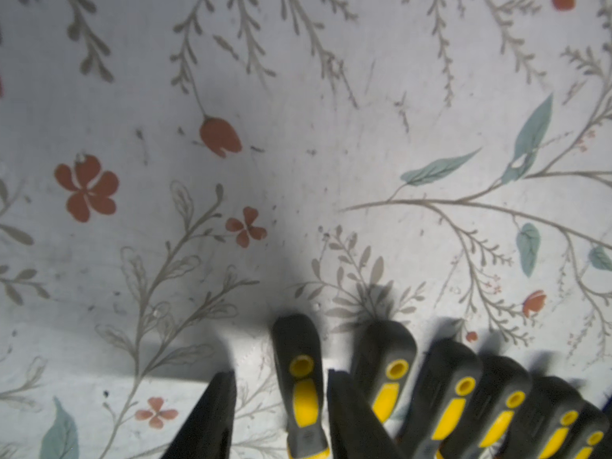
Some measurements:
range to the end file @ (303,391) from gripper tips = 13 mm
